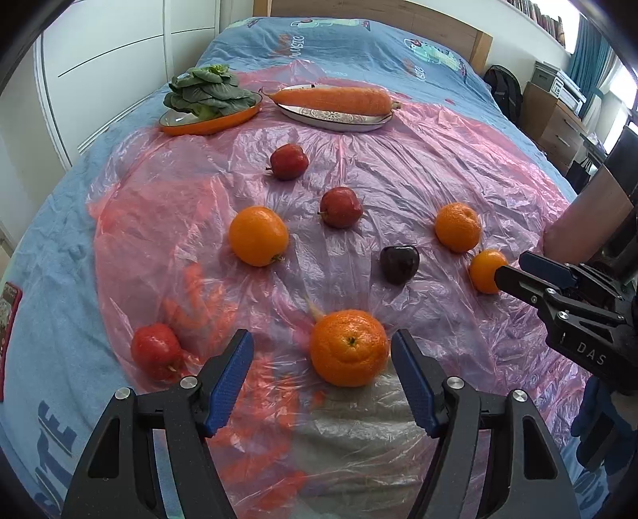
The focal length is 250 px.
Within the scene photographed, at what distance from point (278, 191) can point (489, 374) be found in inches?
8.80

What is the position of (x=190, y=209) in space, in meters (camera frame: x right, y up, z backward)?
(-0.102, 0.047, -0.169)

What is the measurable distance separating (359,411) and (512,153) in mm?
606

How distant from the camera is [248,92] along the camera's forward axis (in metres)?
0.313

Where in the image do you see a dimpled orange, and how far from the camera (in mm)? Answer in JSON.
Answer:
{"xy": [349, 347], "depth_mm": 118}

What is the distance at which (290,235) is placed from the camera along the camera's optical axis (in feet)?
0.591

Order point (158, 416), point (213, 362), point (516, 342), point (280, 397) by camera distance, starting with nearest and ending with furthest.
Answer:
1. point (158, 416)
2. point (213, 362)
3. point (280, 397)
4. point (516, 342)

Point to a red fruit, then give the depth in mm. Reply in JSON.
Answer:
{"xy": [156, 350], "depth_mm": 111}

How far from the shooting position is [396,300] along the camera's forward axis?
0.527 ft

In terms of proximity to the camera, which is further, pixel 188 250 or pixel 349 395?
pixel 188 250

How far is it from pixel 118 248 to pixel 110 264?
1.5 cm

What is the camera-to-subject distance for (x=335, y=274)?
0.167 m

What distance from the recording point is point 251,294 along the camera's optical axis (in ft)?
0.501

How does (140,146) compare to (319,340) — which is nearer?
(319,340)

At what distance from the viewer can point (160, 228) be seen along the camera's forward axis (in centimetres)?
15.8

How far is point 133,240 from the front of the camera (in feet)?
0.493

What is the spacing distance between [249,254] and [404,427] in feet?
0.472

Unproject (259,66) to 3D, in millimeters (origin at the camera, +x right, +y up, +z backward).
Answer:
(-191, 644, -559)

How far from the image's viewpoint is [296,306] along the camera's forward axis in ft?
0.500
